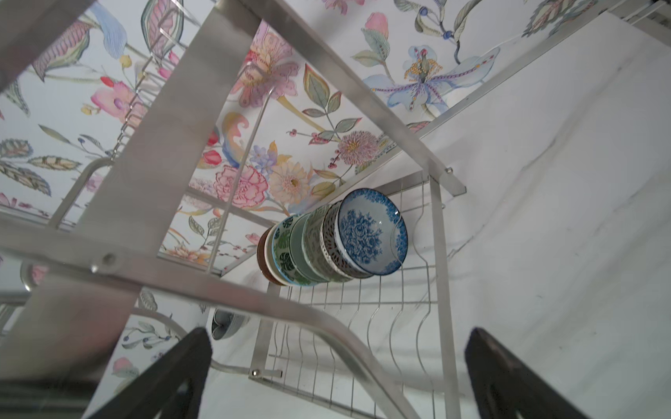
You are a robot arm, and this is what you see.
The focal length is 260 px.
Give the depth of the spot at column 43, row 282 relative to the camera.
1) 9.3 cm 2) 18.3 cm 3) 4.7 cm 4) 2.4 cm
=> 1
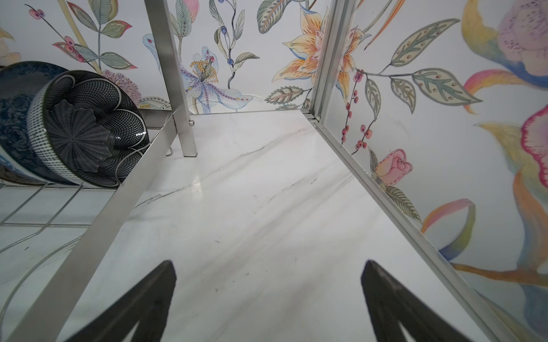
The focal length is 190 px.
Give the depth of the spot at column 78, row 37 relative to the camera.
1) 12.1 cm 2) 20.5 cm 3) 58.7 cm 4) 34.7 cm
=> 4
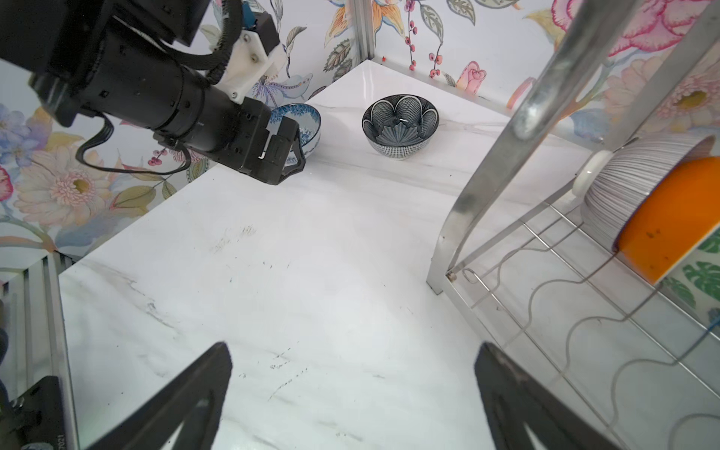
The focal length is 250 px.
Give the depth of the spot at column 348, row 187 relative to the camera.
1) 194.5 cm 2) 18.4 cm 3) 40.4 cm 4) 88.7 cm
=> 3
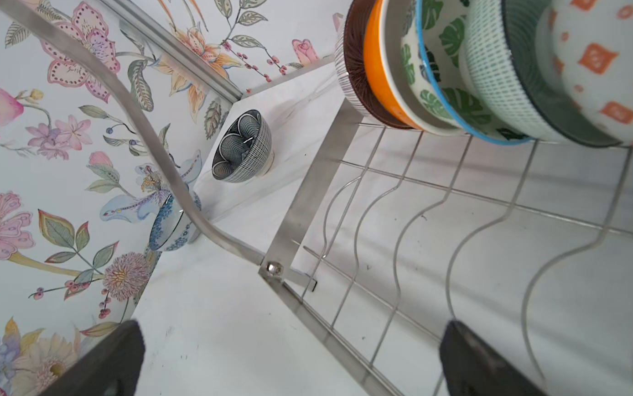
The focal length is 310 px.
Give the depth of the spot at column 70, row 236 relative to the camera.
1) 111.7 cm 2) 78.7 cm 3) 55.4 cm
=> 3
